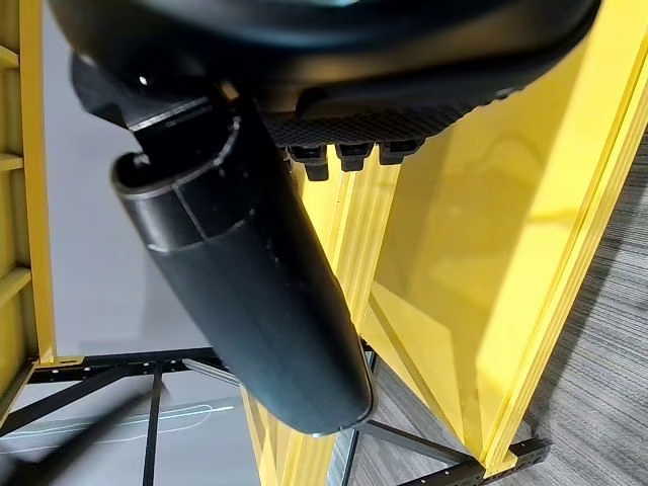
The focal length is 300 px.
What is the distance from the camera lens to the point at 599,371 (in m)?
0.525

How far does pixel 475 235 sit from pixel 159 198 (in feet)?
1.937

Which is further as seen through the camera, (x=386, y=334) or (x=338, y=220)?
(x=386, y=334)

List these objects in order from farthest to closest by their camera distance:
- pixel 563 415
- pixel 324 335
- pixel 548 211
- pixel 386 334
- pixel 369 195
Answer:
pixel 386 334 > pixel 563 415 > pixel 548 211 > pixel 369 195 > pixel 324 335

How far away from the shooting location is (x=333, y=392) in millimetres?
75

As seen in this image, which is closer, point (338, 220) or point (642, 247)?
point (338, 220)

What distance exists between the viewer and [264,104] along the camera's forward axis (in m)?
0.061

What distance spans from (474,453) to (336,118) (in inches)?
25.82

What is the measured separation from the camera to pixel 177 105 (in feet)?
0.169

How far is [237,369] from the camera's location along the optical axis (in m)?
0.071

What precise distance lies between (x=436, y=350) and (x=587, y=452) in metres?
0.293

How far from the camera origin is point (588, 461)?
0.523 metres

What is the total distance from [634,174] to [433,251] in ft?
1.126

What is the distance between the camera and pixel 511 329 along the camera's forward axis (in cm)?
48.1

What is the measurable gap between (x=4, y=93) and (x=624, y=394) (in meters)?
1.056

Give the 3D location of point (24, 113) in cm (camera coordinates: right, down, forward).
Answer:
(-43.9, -20.3, 44.5)

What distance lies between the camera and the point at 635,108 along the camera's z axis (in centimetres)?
35.4

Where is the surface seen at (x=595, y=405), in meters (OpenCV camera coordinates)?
(0.477, 0.269, 0.525)

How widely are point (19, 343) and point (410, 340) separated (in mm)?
771

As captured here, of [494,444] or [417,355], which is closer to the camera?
[494,444]

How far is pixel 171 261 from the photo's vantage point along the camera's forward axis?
0.184 ft

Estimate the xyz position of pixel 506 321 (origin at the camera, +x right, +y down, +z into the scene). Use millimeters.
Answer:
(296, 113, 489)

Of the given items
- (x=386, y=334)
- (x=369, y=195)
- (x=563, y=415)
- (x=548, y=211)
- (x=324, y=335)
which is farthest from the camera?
(x=386, y=334)
